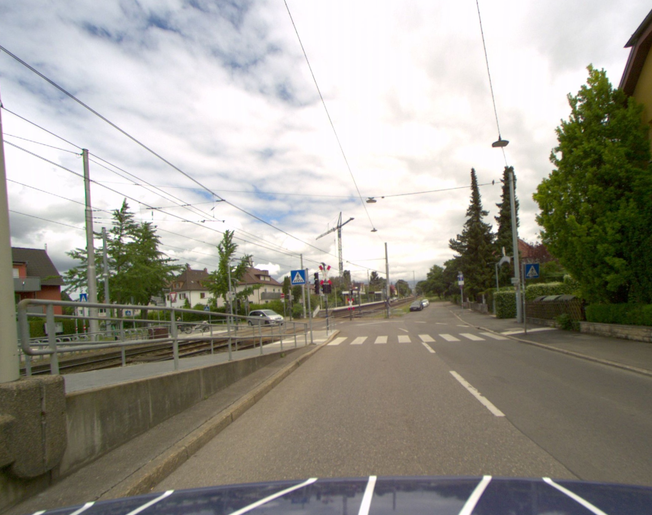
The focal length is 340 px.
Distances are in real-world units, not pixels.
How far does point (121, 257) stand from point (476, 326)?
1177 inches

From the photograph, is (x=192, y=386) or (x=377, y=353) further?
(x=377, y=353)

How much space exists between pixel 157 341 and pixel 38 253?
104 ft

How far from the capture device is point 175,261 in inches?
1650

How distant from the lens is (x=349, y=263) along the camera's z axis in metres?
44.6

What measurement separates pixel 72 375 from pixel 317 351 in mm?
8167

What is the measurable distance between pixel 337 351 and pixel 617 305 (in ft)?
33.4

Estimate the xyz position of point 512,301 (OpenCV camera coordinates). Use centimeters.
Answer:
(1321, 305, 2211)

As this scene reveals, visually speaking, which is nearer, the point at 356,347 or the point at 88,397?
the point at 88,397

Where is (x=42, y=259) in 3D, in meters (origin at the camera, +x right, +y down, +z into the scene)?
(-30.32, 0.68, 42.17)

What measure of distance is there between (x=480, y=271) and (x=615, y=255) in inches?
1008

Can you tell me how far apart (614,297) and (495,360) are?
6.65 metres

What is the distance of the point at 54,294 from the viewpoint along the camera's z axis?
39.7 m

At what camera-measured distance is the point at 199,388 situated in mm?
5246

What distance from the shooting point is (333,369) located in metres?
8.83

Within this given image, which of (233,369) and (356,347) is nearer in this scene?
(233,369)

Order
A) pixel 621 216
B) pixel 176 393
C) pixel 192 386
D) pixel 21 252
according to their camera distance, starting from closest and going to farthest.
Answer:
1. pixel 176 393
2. pixel 192 386
3. pixel 621 216
4. pixel 21 252

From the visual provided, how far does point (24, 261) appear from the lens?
38.3m

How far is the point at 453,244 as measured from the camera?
219ft

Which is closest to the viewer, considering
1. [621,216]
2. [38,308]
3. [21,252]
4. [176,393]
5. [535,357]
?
[176,393]

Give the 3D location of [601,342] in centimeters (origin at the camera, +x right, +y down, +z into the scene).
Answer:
(904, 270, 967)

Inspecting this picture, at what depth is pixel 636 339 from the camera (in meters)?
8.68

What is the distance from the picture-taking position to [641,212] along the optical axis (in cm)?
949
